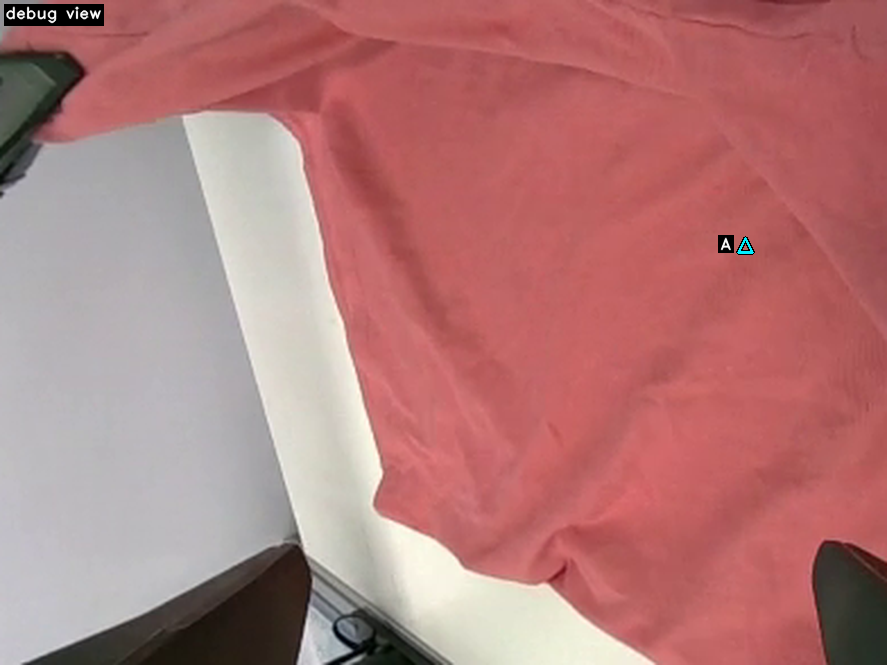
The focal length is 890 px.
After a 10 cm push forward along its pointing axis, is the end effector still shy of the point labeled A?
yes
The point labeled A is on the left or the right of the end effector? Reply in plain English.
Relative to my fingers, the point labeled A is on my right.
